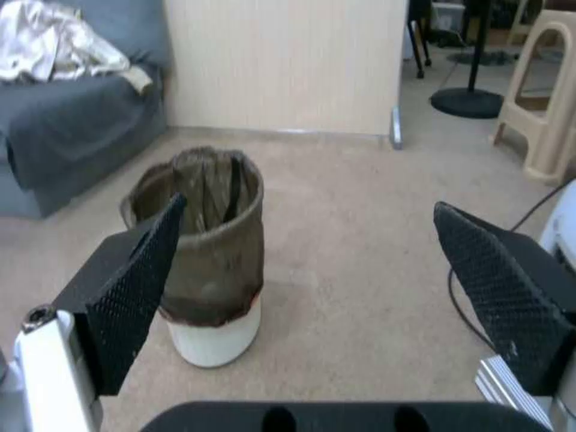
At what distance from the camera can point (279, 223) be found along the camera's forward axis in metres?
0.927

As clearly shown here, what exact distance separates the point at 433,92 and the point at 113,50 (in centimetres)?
188.2

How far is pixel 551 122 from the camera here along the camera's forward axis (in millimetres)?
1014

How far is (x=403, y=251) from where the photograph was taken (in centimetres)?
80.7

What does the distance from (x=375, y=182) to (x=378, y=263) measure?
384mm

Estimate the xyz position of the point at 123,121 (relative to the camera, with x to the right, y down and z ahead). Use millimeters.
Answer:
(-691, -299, 1221)

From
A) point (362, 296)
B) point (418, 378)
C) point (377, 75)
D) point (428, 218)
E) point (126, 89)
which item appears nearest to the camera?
point (418, 378)

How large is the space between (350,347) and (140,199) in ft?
1.526

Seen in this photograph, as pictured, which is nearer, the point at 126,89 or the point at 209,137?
the point at 126,89

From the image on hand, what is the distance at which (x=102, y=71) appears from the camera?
120.6cm

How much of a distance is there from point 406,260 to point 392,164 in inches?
19.86

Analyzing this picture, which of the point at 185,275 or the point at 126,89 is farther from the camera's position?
the point at 126,89

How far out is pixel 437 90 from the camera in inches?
73.02

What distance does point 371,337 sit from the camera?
1.999 ft

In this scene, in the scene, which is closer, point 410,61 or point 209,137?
point 209,137

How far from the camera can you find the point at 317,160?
125.3 centimetres

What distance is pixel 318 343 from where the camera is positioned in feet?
1.981

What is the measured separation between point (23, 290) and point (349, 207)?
926mm

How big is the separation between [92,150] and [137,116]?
25.1 centimetres

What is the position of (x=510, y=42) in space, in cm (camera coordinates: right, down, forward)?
(252.8, -147.9, 327.9)

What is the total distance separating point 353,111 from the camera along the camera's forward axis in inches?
55.32

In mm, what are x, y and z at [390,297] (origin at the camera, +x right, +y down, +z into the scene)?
(241, 144, 688)

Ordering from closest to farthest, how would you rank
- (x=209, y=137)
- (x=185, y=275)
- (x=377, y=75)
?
(x=185, y=275)
(x=377, y=75)
(x=209, y=137)
